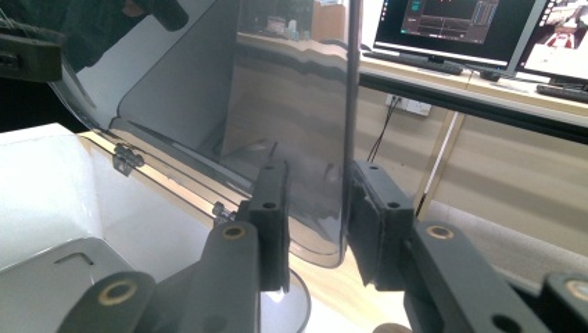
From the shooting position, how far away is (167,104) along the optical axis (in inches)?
6.56

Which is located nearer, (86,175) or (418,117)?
(86,175)

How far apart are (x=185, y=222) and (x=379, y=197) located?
0.470 feet

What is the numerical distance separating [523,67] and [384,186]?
4.942 feet

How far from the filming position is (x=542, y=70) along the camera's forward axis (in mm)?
1181

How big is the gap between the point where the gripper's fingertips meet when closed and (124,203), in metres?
0.181

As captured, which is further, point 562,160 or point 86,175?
point 562,160

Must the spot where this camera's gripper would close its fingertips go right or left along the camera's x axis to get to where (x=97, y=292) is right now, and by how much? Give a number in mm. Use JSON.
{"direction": "left", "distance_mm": 43}

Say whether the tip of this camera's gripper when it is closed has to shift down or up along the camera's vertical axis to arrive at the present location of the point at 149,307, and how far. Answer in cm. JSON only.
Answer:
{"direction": "down", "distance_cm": 1.8}

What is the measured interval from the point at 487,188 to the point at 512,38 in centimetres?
61.9

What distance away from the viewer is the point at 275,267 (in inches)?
3.02

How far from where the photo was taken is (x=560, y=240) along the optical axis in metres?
1.085

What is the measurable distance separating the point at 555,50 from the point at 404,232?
1.516 m

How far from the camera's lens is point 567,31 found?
1.109m

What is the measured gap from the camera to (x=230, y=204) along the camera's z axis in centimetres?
15.5

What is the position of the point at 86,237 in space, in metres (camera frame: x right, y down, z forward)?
(-0.184, 0.064, 0.266)

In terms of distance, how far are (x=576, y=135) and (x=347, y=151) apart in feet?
2.848

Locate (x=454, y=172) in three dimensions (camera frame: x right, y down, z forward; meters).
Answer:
(0.646, 0.028, 1.205)

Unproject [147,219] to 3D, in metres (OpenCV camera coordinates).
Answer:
(-0.104, 0.039, 0.215)

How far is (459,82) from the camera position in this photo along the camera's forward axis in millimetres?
1055

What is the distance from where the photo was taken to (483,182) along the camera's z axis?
1159 millimetres

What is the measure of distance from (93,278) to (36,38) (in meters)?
0.174

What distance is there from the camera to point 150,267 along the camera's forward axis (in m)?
0.237

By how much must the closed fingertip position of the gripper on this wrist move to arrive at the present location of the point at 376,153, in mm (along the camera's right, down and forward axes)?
(357, -62, 1214)

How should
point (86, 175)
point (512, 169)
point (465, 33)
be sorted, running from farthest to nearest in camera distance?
point (465, 33) > point (512, 169) > point (86, 175)

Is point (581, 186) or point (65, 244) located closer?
point (65, 244)

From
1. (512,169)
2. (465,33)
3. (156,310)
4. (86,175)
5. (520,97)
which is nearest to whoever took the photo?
(156,310)
